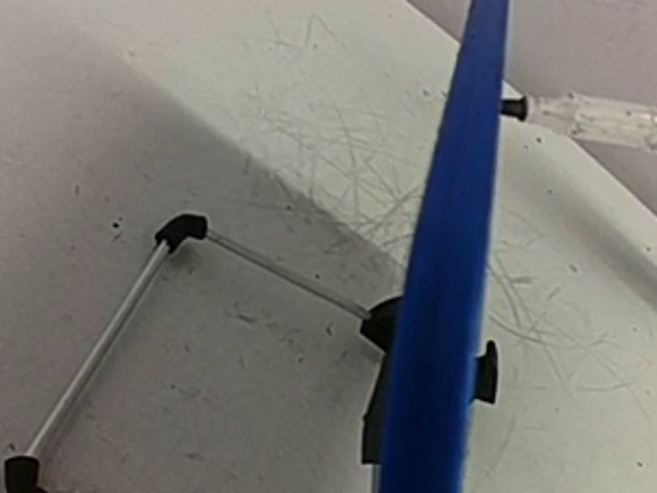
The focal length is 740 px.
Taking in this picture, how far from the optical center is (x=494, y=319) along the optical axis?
42.2 centimetres

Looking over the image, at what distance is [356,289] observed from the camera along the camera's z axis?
14.83 inches

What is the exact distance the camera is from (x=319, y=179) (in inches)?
16.75

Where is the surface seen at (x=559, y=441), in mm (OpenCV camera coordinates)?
(124, 105, 378)

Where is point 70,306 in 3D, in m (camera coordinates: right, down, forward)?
(-0.101, 0.022, 0.280)

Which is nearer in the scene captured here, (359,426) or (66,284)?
(66,284)

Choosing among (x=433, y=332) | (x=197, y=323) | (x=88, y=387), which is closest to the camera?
(x=433, y=332)

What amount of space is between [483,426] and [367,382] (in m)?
0.07

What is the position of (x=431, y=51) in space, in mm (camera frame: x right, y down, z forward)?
(91, -179, 658)

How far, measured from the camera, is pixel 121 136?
0.36m

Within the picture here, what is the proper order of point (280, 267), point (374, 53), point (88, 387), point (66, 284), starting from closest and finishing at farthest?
point (88, 387)
point (66, 284)
point (280, 267)
point (374, 53)

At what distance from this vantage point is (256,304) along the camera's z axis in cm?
33.2

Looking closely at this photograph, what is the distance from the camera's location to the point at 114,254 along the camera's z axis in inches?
12.14

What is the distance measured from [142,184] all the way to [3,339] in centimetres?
11.6

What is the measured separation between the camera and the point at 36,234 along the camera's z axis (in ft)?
0.96

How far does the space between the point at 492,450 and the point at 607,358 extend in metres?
0.16

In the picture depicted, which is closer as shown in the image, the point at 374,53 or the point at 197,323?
the point at 197,323

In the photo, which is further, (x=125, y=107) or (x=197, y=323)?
(x=125, y=107)

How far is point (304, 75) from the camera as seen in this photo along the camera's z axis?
1.638 ft

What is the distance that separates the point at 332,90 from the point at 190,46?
10.6 cm

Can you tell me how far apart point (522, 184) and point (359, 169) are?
0.18m

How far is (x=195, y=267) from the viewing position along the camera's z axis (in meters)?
0.33

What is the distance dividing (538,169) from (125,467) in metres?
0.46
